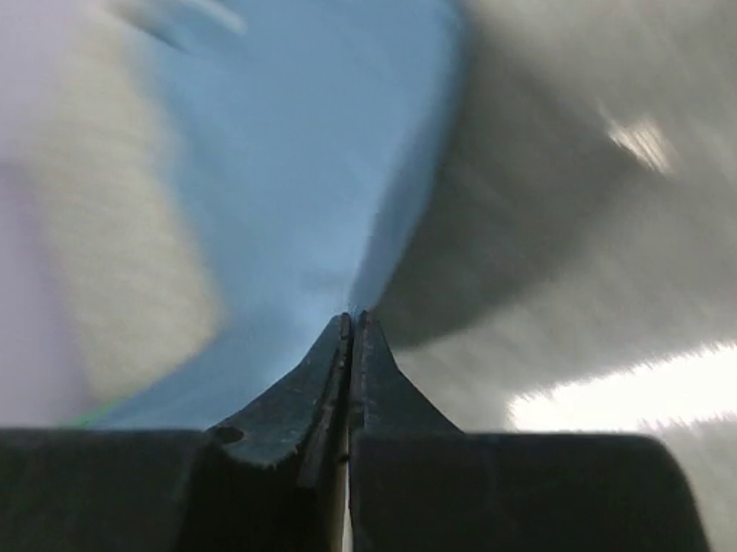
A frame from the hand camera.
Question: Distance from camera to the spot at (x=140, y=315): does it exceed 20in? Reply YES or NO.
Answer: YES

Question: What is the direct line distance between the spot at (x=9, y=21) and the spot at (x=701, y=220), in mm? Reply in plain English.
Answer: The distance from the spot at (x=9, y=21) to the spot at (x=701, y=220) is 747mm.

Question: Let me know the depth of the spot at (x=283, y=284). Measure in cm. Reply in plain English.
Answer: The spot at (x=283, y=284) sits 43.7cm from the camera.

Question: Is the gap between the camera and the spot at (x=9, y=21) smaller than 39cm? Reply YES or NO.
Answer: NO

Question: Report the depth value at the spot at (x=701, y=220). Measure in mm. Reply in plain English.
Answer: The distance from the camera to the spot at (x=701, y=220) is 237mm.

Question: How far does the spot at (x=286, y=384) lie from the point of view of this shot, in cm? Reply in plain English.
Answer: The camera is separated from the spot at (x=286, y=384) by 9.7cm.

